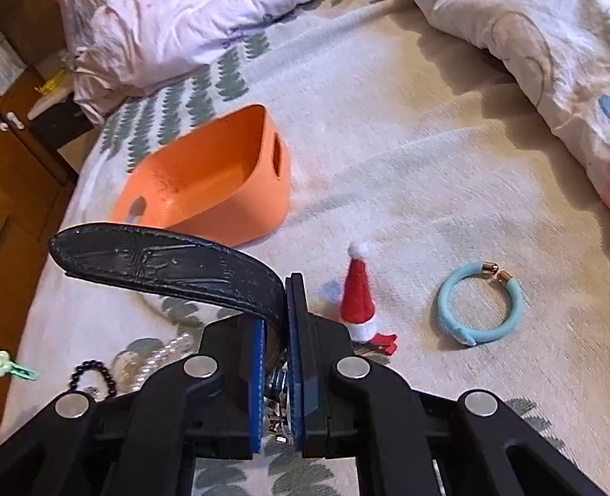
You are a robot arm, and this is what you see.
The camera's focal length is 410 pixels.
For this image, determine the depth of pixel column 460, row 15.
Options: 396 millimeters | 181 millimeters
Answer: 396 millimeters
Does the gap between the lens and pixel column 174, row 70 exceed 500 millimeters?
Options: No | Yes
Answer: Yes
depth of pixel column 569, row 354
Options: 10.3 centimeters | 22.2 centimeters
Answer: 22.2 centimeters
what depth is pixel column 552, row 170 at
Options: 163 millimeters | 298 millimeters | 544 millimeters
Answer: 298 millimeters
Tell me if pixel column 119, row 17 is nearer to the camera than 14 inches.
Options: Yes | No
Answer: No
